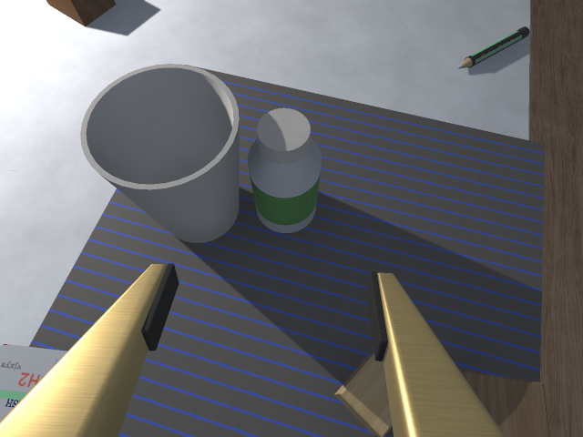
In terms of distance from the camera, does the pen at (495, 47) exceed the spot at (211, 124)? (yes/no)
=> yes
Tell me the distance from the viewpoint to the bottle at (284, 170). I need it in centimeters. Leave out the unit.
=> 22.7
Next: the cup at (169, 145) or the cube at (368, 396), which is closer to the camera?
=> cube
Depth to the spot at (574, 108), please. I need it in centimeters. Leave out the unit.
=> 135.4
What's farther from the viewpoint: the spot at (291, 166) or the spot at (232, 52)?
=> spot at (232, 52)
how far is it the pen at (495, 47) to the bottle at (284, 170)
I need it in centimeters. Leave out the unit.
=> 27.1
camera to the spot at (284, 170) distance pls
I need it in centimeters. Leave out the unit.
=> 22.7
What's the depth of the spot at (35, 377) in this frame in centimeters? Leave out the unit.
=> 25.0
